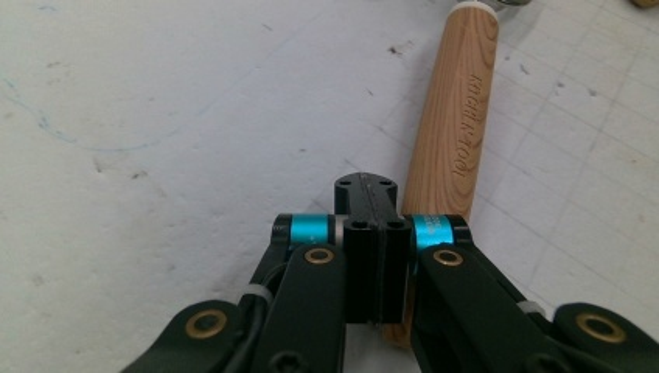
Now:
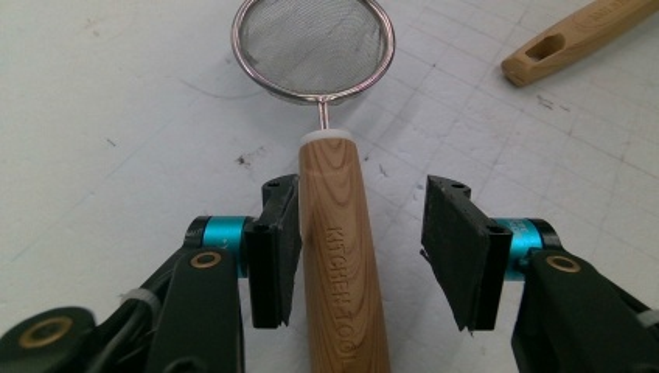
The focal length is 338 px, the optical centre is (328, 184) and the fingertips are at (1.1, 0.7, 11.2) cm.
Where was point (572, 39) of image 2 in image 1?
out of view
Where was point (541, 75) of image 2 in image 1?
out of view
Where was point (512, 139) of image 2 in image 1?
[641, 52]
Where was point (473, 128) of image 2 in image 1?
[603, 40]
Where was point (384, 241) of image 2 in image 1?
[535, 125]
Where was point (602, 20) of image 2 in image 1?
out of view
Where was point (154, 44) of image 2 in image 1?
out of view
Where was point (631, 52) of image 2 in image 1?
out of view
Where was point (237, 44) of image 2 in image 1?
out of view
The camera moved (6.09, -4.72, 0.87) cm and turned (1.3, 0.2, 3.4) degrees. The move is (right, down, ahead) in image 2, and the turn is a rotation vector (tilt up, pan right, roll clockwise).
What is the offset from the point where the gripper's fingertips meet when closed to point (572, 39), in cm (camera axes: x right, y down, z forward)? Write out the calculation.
In image 1: out of view, so can't triangulate
Depth ≈ 16.1 cm
Right of the camera ≈ 11.8 cm
Down from the camera ≈ -7.0 cm
Offset = (right, down, depth) - fingertips = (11.8, -7.0, 16.1) - (1.1, 0.7, 11.2) = (10.7, -7.7, 4.9) cm
Between the fingers? no
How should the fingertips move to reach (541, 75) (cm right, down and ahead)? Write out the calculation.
In image 1: out of view, so can't triangulate
Depth ≈ 16.2 cm
Right of the camera ≈ 10.4 cm
Down from the camera ≈ -5.3 cm
Offset = (right, down, depth) - fingertips = (10.4, -5.3, 16.2) - (1.1, 0.7, 11.2) = (9.3, -6.0, 5.0) cm
Between the fingers? no
